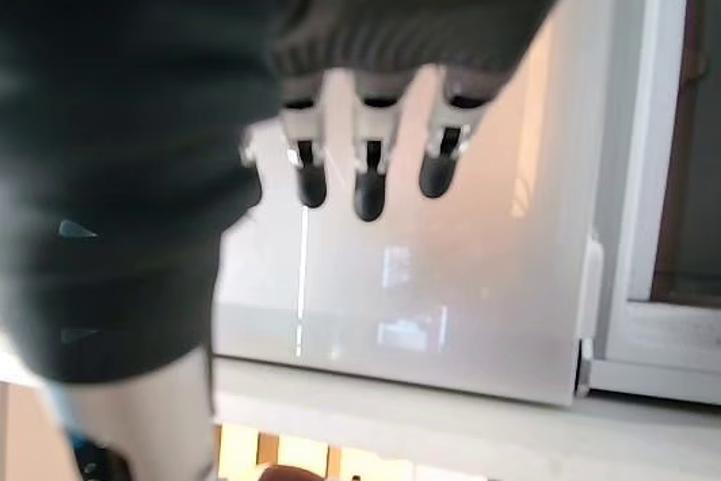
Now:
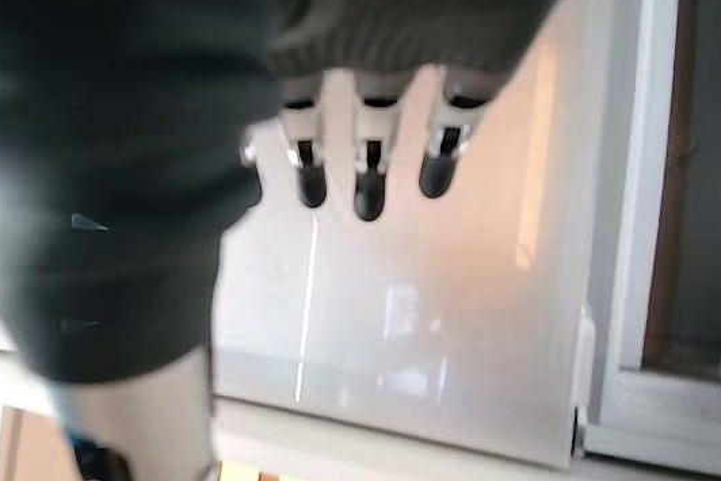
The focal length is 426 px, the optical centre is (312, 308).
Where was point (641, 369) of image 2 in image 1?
[650, 300]
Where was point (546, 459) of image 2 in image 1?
[549, 398]
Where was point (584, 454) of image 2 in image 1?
[589, 391]
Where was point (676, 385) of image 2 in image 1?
[690, 314]
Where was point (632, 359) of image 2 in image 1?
[640, 291]
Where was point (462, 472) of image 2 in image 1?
[457, 416]
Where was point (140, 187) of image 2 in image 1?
on the gripper
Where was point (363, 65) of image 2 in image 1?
on the gripper
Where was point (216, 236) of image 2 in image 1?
on the gripper
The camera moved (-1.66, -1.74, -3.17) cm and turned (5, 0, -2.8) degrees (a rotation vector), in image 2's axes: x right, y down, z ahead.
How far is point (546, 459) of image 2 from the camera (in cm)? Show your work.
Match in image 1: (549, 398)
Lens distortion: small
With the camera's turn undone = (549, 398) rotated by (-5, 0, 2.8) degrees = (549, 450)
Parallax in y = 450 - 459 = -9 px, too small to triangulate
Estimated depth ~ 32.9 cm
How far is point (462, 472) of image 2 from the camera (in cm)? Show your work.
Match in image 1: (457, 416)
Lens distortion: small
With the camera's turn undone = (457, 416) rotated by (-5, 0, 2.8) degrees = (454, 464)
Parallax in x = 454 - 462 = -8 px, too small to triangulate
Estimated depth ~ 30.9 cm
